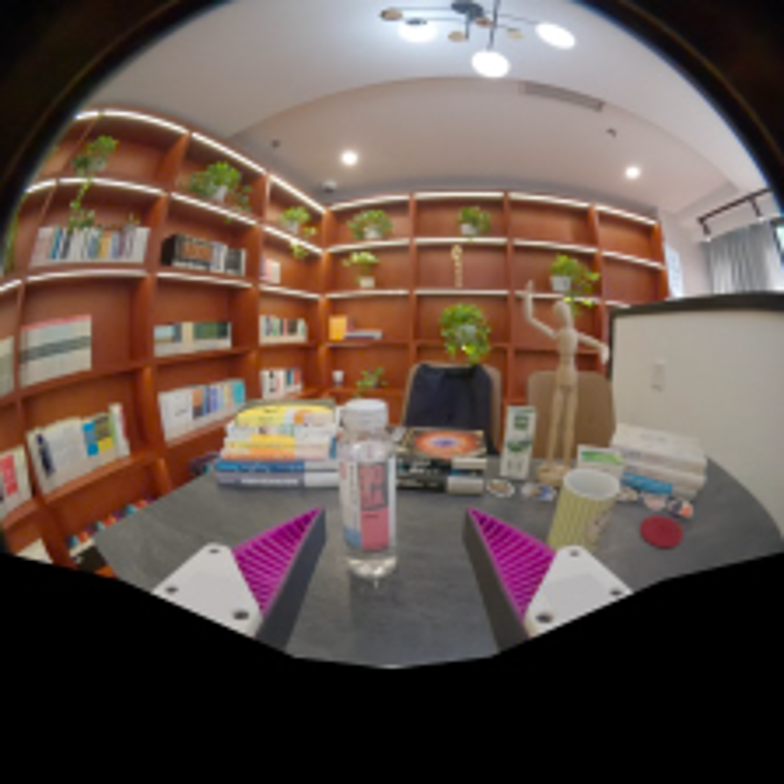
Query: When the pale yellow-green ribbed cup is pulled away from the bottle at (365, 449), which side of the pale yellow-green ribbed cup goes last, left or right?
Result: Left
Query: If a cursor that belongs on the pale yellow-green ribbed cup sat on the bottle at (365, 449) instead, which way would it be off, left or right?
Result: Left
